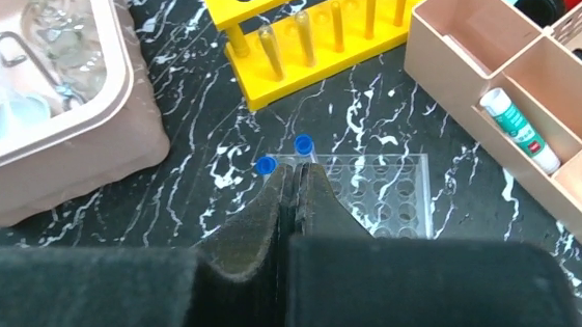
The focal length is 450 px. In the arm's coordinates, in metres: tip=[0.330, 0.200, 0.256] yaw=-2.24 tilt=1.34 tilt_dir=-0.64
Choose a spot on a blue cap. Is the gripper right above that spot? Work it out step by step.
Blue cap: at (303, 145)
Going straight down, the gripper lands at: (345, 272)
Error right in the picture ~ -0.022 m
Error up in the picture ~ 0.076 m
Picture right, in the arm's axes = (cos(yaw), sin(yaw)) = (cos(-2.24), sin(-2.24)) = (-0.620, -0.784)
Picture up, in the arm's axes = (-sin(yaw), cos(yaw)) = (0.784, -0.620)
Move = error right * picture right + error up * picture up = -0.022 * (-0.620, -0.784) + 0.076 * (0.784, -0.620) = (0.073, -0.030) m
Goal = tip + move = (0.330, 0.200) + (0.073, -0.030) = (0.403, 0.170) m
Distance to move = sqrt(0.073**2 + (-0.030)**2) = 0.079 m
Lined up (within 0.02 m)? 0.079 >= 0.02, so no
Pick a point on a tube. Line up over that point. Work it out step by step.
Tube: at (496, 102)
Going straight down, the gripper lands at: (345, 272)
Error right in the picture ~ 0.123 m
Error up in the picture ~ 0.110 m
Picture right, in the arm's axes = (cos(yaw), sin(yaw)) = (cos(-2.24), sin(-2.24)) = (-0.620, -0.784)
Picture up, in the arm's axes = (-sin(yaw), cos(yaw)) = (0.784, -0.620)
Move = error right * picture right + error up * picture up = 0.123 * (-0.620, -0.784) + 0.110 * (0.784, -0.620) = (0.010, -0.165) m
Goal = tip + move = (0.330, 0.200) + (0.010, -0.165) = (0.340, 0.035) m
Distance to move = sqrt(0.010**2 + (-0.165)**2) = 0.165 m
Lined up already (within 0.02 m)? 0.165 >= 0.02, so no
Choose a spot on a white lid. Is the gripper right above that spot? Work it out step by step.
White lid: at (545, 157)
Going straight down, the gripper lands at: (345, 272)
Error right in the picture ~ 0.161 m
Error up in the picture ~ 0.077 m
Picture right, in the arm's axes = (cos(yaw), sin(yaw)) = (cos(-2.24), sin(-2.24)) = (-0.620, -0.784)
Picture up, in the arm's axes = (-sin(yaw), cos(yaw)) = (0.784, -0.620)
Move = error right * picture right + error up * picture up = 0.161 * (-0.620, -0.784) + 0.077 * (0.784, -0.620) = (-0.039, -0.174) m
Goal = tip + move = (0.330, 0.200) + (-0.039, -0.174) = (0.291, 0.026) m
Distance to move = sqrt((-0.039)**2 + (-0.174)**2) = 0.178 m
Lined up (within 0.02 m)? 0.178 >= 0.02, so no
